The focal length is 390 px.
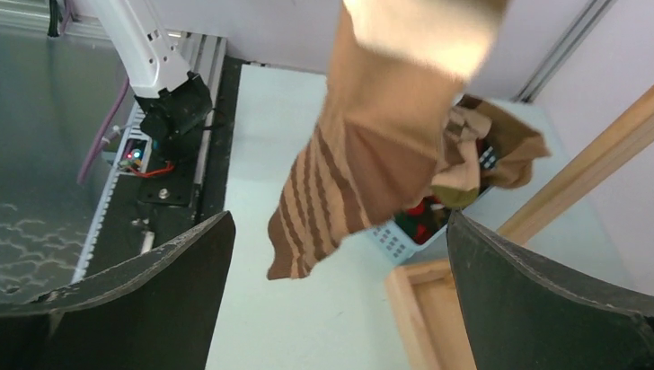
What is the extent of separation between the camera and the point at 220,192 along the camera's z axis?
1.996ft

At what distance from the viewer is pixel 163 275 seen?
0.09 meters

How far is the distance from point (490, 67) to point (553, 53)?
14.0 centimetres

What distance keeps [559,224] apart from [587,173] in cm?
43.5

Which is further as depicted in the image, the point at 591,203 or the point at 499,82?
the point at 499,82

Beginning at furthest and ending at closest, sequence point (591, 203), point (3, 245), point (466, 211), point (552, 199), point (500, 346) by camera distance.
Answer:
point (591, 203)
point (466, 211)
point (3, 245)
point (552, 199)
point (500, 346)

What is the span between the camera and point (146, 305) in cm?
8.4

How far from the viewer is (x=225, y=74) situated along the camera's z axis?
0.76m

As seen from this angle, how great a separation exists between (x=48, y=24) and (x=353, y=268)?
2.327ft

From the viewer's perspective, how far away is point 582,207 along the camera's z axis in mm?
745

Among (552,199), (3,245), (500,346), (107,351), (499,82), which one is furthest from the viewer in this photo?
(499,82)

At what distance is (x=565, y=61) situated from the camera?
2.764 feet

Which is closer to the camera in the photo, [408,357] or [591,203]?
[408,357]

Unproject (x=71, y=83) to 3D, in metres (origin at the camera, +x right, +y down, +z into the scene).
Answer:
(-0.431, -0.172, 0.663)

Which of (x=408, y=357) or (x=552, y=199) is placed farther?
(x=408, y=357)

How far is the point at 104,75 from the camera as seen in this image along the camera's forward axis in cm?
68.6

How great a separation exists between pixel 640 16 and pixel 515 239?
0.56m

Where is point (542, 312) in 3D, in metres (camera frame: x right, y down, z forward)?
(0.044, 0.026, 0.078)

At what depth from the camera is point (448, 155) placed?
547mm

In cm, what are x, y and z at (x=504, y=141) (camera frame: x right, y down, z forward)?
(28.9, -7.1, 61.6)

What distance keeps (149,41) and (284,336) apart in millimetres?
399

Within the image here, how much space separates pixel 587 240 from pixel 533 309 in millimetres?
763

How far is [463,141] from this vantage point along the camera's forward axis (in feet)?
1.87
